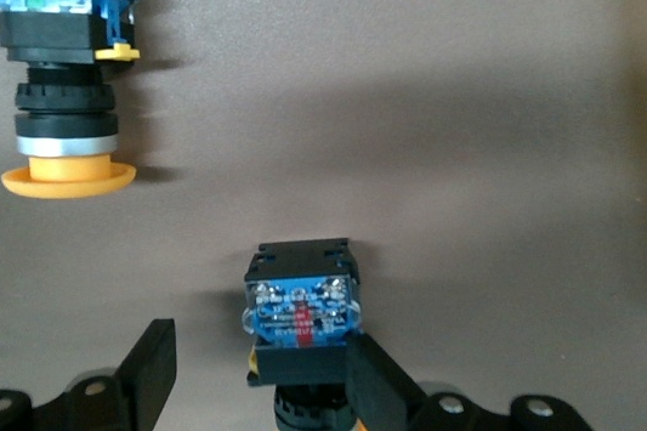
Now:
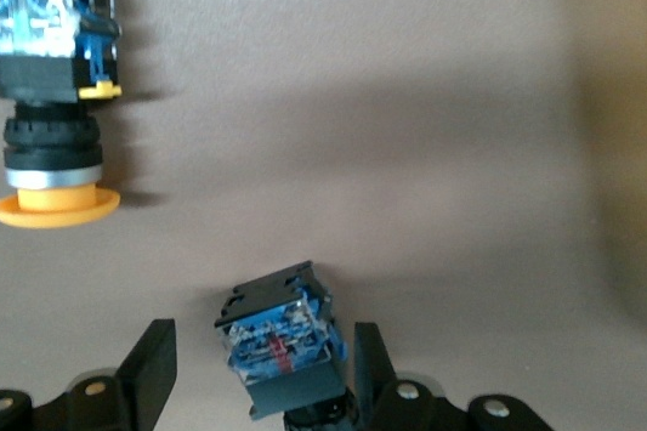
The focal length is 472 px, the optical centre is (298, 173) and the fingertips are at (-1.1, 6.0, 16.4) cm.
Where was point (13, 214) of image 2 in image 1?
[25, 183]
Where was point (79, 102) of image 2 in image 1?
[95, 64]
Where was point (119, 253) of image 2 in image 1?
[133, 231]
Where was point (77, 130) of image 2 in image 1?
[92, 96]
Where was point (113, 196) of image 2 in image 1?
[128, 168]
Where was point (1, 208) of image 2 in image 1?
[12, 178]
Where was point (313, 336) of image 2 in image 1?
[345, 316]
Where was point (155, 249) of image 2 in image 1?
[171, 227]
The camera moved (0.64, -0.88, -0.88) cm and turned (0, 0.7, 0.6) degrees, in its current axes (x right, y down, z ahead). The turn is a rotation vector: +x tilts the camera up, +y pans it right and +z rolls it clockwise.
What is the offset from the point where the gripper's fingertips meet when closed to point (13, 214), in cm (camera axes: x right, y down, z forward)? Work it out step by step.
In image 1: (25, 183)
Lens distortion: small
Without the rotation = (25, 183) rotated by (0, -0.7, -0.6) degrees = (17, 186)
Parallax in y = 186 - 214 = -28 px
Pixels from centre = 186 - 173 = 13 px
Depth = (focal length * move down - pixels from centre * move ahead) / parallax = (472 * (-0.88) - 13 * (-0.88)) / (-28) = (-415.36 - (-11.44)) / (-28) = -403.92 / (-28) = 14.4 cm
Right of the camera = (x - centre x) * depth / focal length = (13 - 298) * 14.4 / 472 = -8.7 cm
Down from the camera = (y - centre y) * depth / focal length = (214 - 173) * 14.4 / 472 = 1.3 cm
From the fingertips = (right, down, depth) - fingertips = (-8.7, 1.3, 14.4) - (-1.1, 6.0, 16.4) = (-7.6, -4.7, -2.0) cm
Between the fingers? no
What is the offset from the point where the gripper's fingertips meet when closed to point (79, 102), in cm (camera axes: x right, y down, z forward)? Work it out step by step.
In image 1: (95, 64)
Lens distortion: small
Without the rotation = (95, 64) rotated by (0, -0.7, -0.6) degrees = (87, 66)
Parallax in y = 66 - 102 = -36 px
Pixels from centre = 66 - 173 = -107 px
Depth = (focal length * move down - pixels from centre * move ahead) / parallax = (472 * (-0.88) - (-107) * (-0.88)) / (-36) = (-415.36 - 94.16) / (-36) = -509.52 / (-36) = 14.2 cm
Right of the camera = (x - centre x) * depth / focal length = (79 - 298) * 14.2 / 472 = -6.6 cm
Down from the camera = (y - centre y) * depth / focal length = (102 - 173) * 14.2 / 472 = -2.1 cm
From the fingertips = (right, down, depth) - fingertips = (-6.6, -2.1, 14.2) - (-1.1, 6.0, 16.4) = (-5.5, -8.1, -2.2) cm
Between the fingers? no
